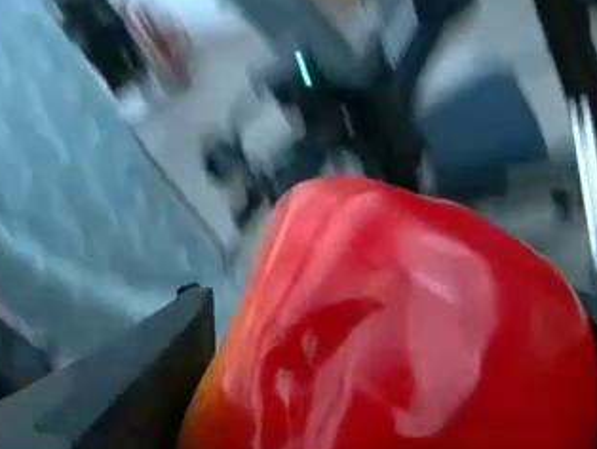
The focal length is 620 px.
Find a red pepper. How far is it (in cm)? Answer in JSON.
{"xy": [394, 419], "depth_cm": 7.1}
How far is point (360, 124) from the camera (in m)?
0.738
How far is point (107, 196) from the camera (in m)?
2.085
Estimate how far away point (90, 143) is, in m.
2.073
